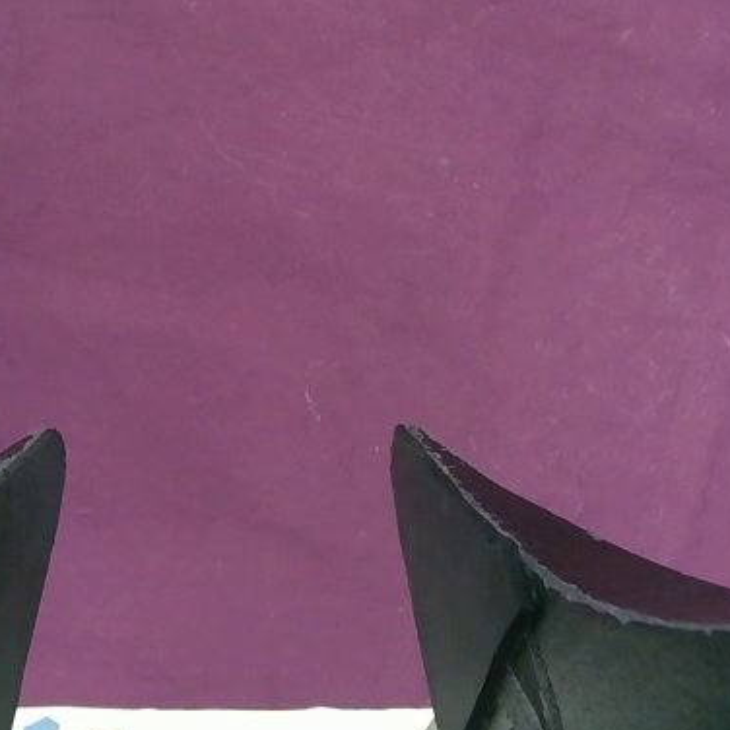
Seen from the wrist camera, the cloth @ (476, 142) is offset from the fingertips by 8.2 cm right.
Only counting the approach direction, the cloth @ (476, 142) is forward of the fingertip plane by 14.2 cm.
